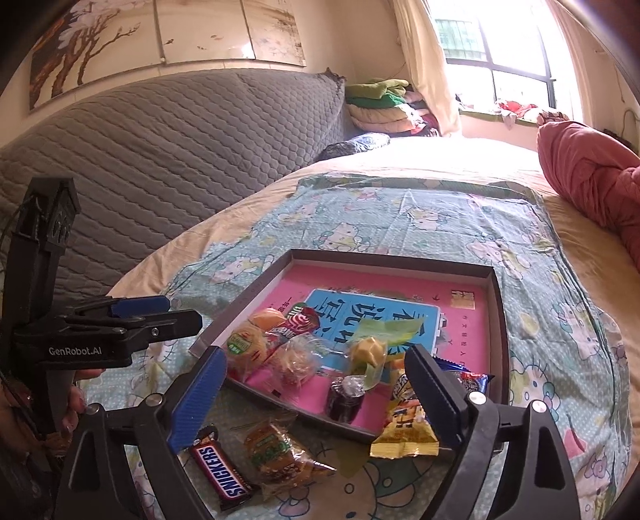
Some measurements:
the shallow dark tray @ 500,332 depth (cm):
19
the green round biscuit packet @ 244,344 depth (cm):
21
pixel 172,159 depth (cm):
58
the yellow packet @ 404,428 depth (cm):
12
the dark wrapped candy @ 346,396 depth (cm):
16
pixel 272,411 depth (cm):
19
